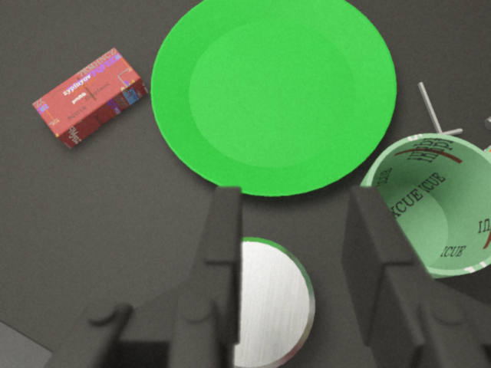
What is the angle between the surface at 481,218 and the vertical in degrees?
3
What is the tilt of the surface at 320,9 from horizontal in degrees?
31
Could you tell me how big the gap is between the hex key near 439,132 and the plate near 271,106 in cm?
2.9
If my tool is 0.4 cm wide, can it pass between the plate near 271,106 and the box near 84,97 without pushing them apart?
yes
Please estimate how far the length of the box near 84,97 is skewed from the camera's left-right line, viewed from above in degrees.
40
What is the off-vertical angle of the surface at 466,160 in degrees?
1
